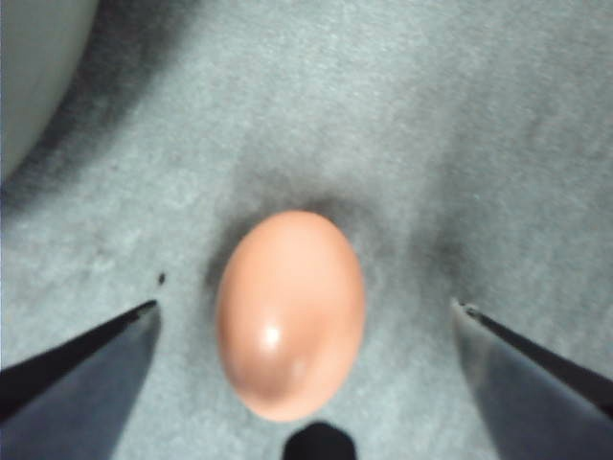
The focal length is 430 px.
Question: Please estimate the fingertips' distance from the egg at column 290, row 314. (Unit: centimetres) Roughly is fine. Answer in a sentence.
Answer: Distance from the claw tips to the egg at column 290, row 314 is estimated at 2 centimetres.

